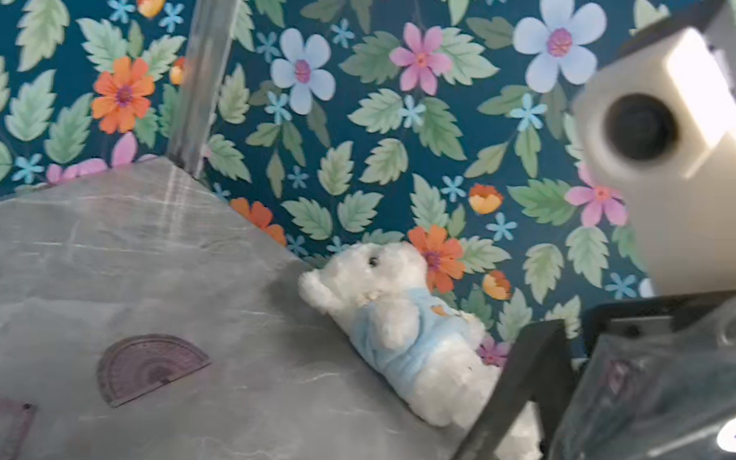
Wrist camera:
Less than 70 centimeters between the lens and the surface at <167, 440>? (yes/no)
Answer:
Yes.
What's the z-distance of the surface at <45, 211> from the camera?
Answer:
About 0.587 meters.
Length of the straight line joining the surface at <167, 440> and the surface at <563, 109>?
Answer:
~0.482 meters
